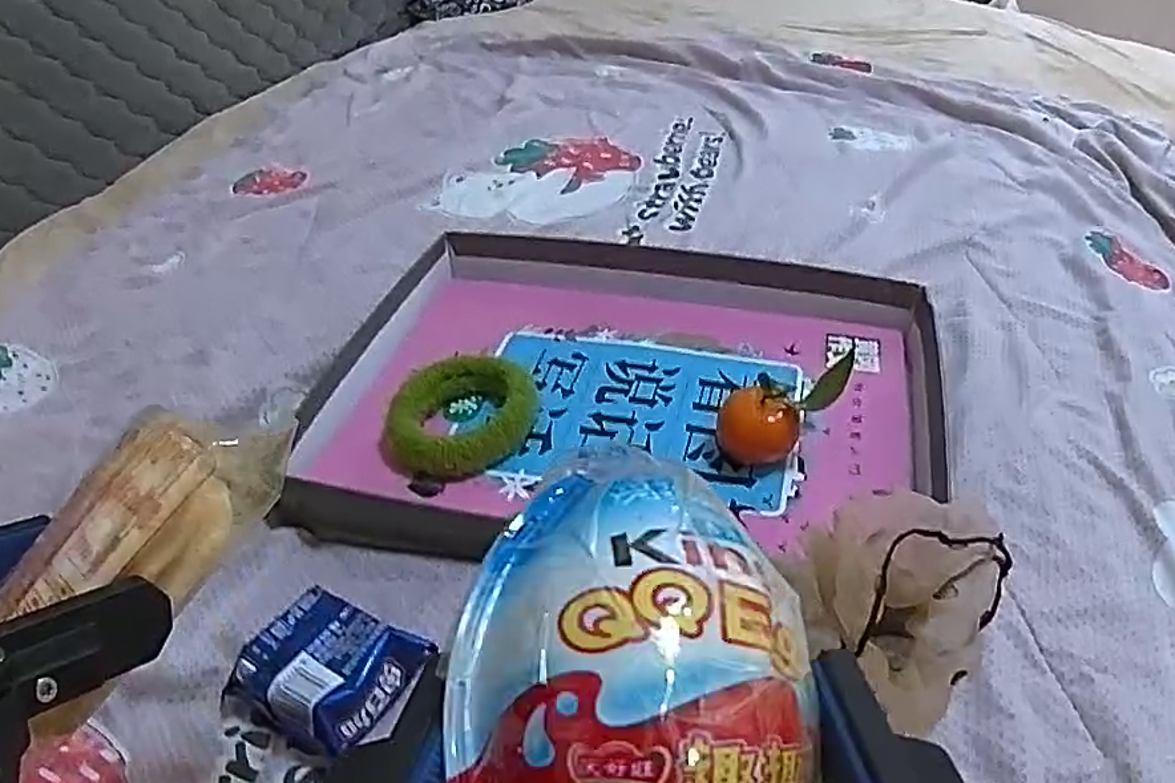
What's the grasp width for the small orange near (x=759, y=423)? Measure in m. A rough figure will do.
0.04
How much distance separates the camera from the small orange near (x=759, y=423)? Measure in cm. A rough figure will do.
37
